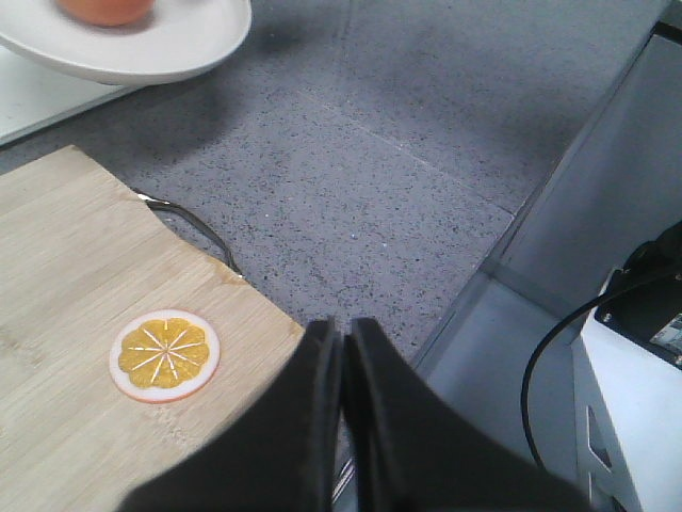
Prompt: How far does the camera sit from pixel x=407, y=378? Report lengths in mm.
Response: Around 92 millimeters.

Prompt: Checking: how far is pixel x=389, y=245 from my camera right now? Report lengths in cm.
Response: Around 39.8 centimeters.

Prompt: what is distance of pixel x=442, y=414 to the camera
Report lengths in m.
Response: Around 0.079 meters.

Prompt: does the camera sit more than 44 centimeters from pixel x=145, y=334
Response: Nope.

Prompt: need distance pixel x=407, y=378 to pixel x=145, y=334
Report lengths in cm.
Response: Around 24.2 centimeters.

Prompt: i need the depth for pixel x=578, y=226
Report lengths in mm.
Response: Around 1198 millimeters.

